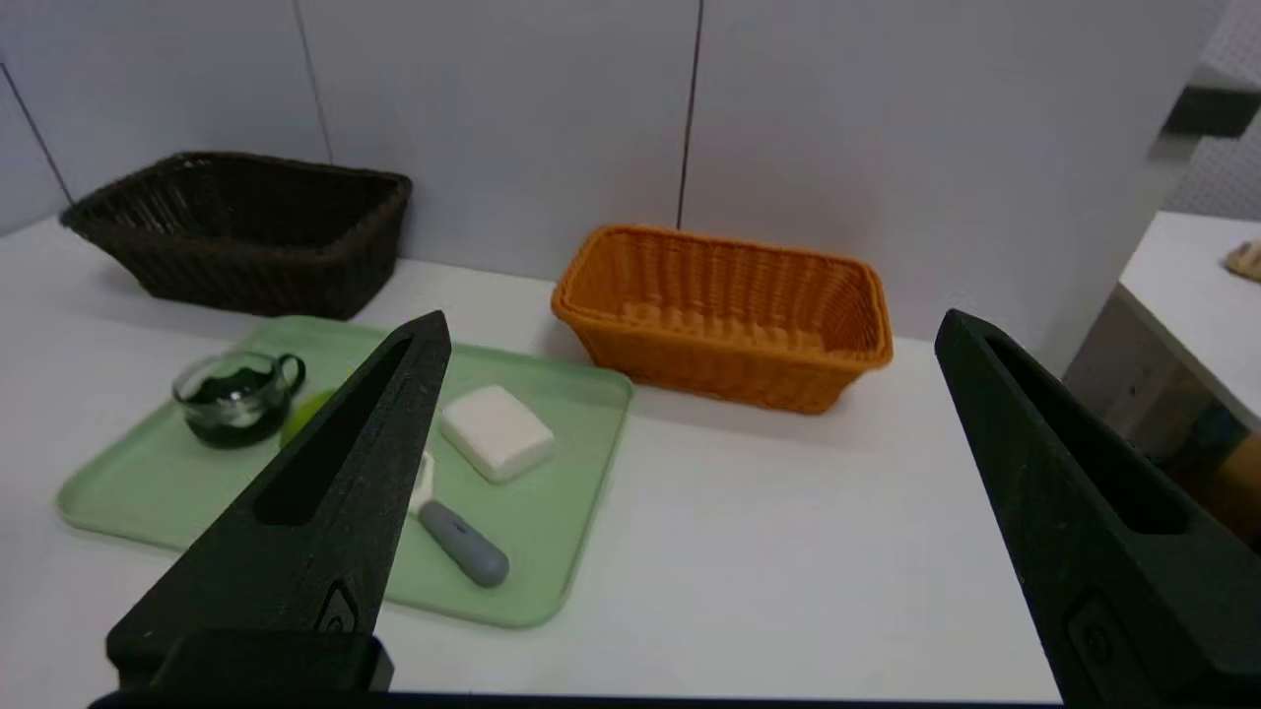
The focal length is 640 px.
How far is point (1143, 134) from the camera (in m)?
0.548
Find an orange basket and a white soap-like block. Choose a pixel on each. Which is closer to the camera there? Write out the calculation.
Orange basket: pixel (737, 321), depth ~ 68.7 cm
White soap-like block: pixel (497, 431), depth ~ 50.6 cm
Depths: 50.6 < 68.7
Answer: white soap-like block
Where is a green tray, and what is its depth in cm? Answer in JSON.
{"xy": [155, 488], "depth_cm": 47.4}
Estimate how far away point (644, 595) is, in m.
0.430
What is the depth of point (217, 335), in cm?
63.0
